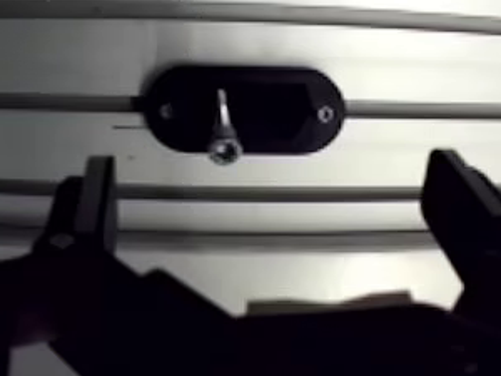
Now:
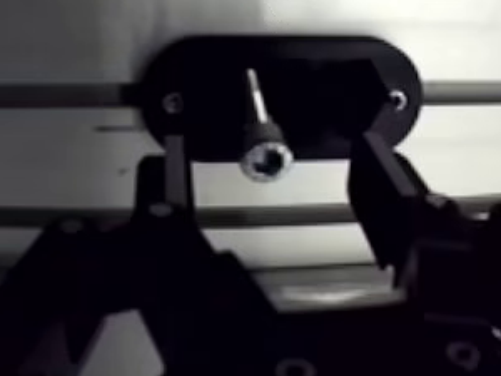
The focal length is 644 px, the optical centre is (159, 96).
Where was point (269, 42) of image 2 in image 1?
[236, 71]
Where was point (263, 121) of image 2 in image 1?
[225, 124]
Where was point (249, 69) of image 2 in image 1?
[220, 89]
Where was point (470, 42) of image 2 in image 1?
[387, 73]
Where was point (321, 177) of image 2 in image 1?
[273, 168]
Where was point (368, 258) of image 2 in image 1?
[310, 230]
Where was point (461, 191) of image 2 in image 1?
[382, 183]
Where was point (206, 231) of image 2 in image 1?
[189, 203]
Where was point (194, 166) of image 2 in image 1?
[181, 156]
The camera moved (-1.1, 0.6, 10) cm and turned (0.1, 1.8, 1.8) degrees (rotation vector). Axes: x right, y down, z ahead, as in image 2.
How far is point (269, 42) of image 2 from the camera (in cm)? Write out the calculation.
Match in image 1: (236, 71)
Lens distortion: small
Corrected for the turn = (236, 71) rotated by (-0.1, -1.8, -1.8) degrees = (215, 70)
Parallax in x = 215 − 269 = -54 px
Pixels from centre = 215 − 159 = 56 px
Depth = (focal length × move right − pixels from centre × move ahead) ÷ parallax = (644 × (-1.1) − 56 × 10) ÷ (-54) = (-708.4 − 560) ÷ (-54) = -1268.4 ÷ (-54) = 23.5 cm
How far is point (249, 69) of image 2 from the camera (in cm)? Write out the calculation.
Match in image 1: (220, 89)
Lens distortion: small
Corrected for the turn = (220, 89) rotated by (-0.1, -1.8, -1.8) degrees = (199, 89)
Parallax in x = 199 − 249 = -50 px
Pixels from centre = 199 − 159 = 40 px
Depth = (focal length × move right − pixels from centre × move ahead) ÷ parallax = (644 × (-1.1) − 40 × 10) ÷ (-50) = (-708.4 − 400) ÷ (-50) = -1108.4 ÷ (-50) = 22.2 cm
